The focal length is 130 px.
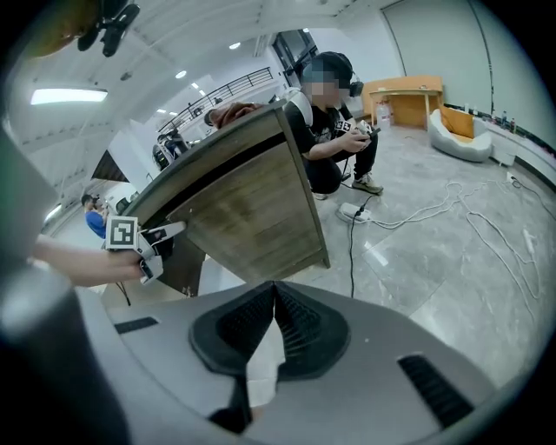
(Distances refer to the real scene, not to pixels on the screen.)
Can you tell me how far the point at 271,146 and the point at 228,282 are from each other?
674 mm

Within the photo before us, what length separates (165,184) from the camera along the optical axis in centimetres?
25.6

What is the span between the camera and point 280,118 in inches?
9.70

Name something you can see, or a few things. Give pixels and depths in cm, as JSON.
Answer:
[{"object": "cabinet", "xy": [253, 209], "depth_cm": 35.6}]

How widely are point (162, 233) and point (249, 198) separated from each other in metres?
0.23

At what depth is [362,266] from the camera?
583 mm

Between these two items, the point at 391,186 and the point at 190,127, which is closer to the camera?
the point at 391,186

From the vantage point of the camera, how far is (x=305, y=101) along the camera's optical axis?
566 mm

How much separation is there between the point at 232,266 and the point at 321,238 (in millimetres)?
367

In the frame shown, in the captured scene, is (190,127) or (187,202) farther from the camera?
(190,127)

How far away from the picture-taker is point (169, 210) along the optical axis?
0.964ft

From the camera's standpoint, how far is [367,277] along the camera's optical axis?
1.746 feet

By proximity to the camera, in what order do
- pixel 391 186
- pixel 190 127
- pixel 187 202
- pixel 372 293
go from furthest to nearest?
pixel 190 127 > pixel 391 186 > pixel 372 293 > pixel 187 202

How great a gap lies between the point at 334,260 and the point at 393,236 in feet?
1.25

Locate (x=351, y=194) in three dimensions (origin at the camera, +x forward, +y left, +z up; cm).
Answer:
(99.8, -63.7, 17.5)

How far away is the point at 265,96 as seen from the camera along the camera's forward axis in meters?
5.12

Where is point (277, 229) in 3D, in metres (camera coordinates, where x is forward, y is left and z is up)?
(0.417, -0.006, -0.048)

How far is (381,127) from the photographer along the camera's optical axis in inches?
74.22
